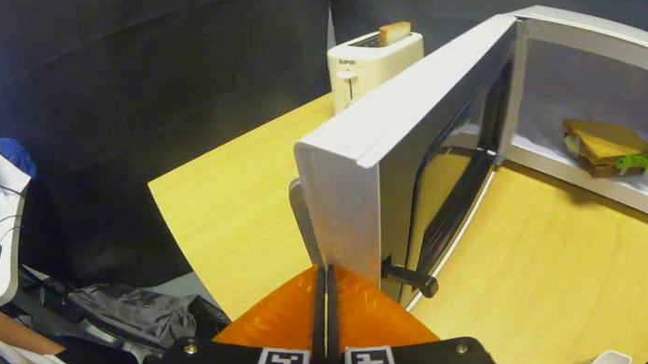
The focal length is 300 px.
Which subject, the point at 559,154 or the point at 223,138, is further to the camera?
the point at 223,138

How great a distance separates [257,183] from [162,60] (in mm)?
563

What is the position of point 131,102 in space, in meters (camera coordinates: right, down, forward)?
(-0.551, -0.241, 0.712)

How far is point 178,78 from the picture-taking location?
0.759 m

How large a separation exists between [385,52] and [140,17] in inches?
26.32

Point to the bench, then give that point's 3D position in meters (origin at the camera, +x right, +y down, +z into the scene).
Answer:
(562,266), at (0.266, 0.121, 0.253)

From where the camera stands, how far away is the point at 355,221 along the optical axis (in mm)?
120

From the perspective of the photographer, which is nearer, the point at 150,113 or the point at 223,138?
the point at 150,113

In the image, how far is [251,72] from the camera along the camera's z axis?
883 millimetres

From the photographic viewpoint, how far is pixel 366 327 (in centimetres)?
9.7

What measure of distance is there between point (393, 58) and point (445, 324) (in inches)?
17.81

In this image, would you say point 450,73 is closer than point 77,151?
Yes

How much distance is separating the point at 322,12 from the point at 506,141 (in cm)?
84.2

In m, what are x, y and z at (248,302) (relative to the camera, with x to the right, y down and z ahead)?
(-0.084, 0.156, 0.309)

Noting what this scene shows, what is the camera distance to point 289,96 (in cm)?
100.9

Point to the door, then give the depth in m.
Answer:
(396, 129), 0.108 m

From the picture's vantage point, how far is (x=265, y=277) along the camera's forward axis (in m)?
0.334

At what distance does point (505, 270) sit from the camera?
0.910 feet

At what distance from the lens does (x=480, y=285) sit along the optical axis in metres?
0.273
